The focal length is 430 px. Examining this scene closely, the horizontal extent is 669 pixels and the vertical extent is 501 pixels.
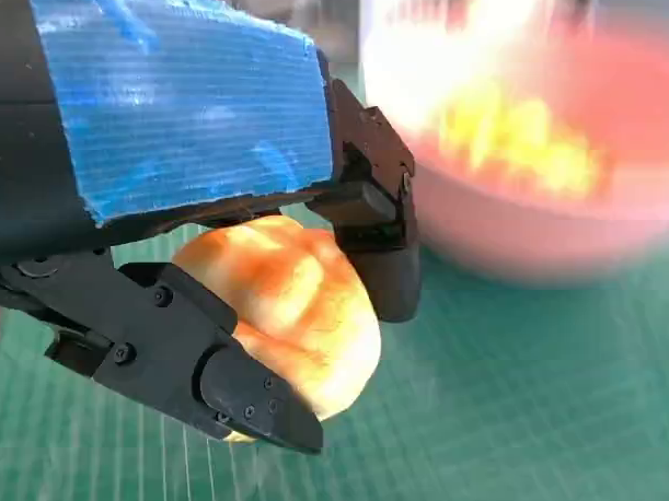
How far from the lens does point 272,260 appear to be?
0.131m

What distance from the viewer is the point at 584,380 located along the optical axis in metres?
0.216

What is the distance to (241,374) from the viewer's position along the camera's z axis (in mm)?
91

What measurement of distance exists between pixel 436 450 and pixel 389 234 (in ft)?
0.381

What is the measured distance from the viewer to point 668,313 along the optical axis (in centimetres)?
24.5

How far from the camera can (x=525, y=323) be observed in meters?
0.241

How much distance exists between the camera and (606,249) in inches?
7.29

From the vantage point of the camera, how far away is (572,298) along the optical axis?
25.4cm

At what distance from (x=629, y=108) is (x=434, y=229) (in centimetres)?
16.3

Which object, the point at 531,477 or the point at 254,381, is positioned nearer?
the point at 254,381

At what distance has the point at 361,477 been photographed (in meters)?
0.183

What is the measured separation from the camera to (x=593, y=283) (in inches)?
10.31

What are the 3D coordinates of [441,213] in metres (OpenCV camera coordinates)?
(0.052, -0.018, 0.209)

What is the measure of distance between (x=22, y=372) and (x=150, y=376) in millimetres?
197

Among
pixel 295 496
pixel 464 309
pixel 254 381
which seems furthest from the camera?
pixel 464 309

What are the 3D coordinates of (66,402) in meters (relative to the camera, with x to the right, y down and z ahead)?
(-0.133, 0.075, 0.208)

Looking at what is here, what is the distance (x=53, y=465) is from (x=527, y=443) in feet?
0.700

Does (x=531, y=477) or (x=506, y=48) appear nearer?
(x=531, y=477)

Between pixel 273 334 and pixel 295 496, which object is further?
pixel 295 496

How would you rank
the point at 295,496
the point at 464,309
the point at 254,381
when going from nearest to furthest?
the point at 254,381, the point at 295,496, the point at 464,309

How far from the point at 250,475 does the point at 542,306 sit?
0.599ft

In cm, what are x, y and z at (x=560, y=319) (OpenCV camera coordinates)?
(12.8, 3.9, 24.3)

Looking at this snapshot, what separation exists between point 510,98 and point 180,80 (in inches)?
12.00
